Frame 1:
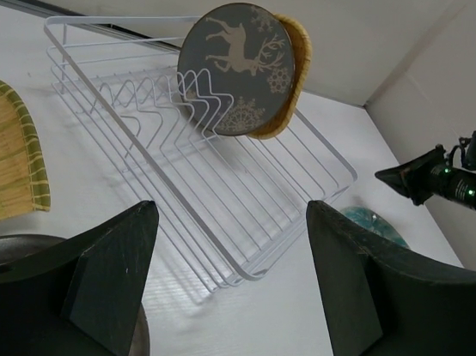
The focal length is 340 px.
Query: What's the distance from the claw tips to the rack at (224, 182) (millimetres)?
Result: 398 mm
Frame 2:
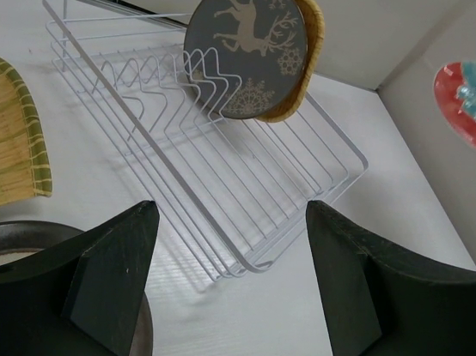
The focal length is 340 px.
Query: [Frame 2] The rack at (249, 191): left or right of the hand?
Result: right
